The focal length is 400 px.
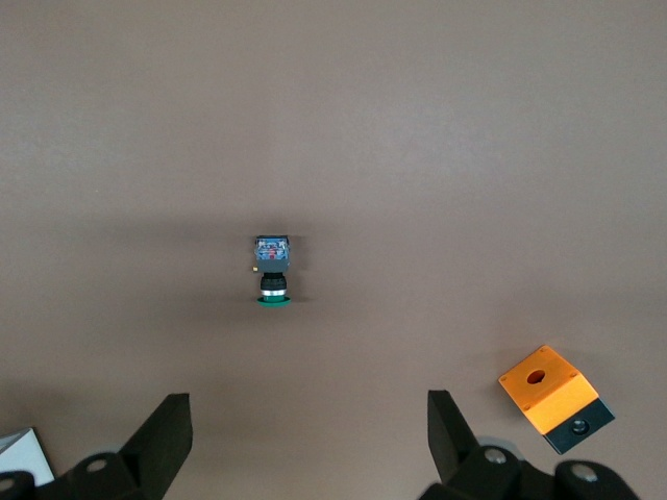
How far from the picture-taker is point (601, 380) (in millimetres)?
487

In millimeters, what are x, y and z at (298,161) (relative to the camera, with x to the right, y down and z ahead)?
(-41, -99, 448)

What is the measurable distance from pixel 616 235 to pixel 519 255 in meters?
0.11

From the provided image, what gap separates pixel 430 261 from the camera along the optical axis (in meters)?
0.47

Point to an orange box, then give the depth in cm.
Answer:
(549, 397), 41.3 cm

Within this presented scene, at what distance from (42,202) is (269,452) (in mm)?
409

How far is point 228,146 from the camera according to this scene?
0.45m

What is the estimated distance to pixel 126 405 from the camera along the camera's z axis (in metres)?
0.51

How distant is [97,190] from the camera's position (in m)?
0.46

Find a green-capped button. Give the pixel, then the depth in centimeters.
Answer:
(274, 274), 44.8 centimeters

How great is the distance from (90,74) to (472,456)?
51.3cm

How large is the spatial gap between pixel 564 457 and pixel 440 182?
1.266 feet

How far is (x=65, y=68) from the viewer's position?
43.5cm

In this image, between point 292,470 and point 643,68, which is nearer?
point 643,68

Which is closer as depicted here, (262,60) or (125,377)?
(262,60)

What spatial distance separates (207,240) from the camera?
0.47 meters

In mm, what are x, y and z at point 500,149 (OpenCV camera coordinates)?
(181, -112, 440)

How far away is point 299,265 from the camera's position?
1.539 feet

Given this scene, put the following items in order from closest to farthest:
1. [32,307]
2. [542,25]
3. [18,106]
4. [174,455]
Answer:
[174,455] → [542,25] → [18,106] → [32,307]
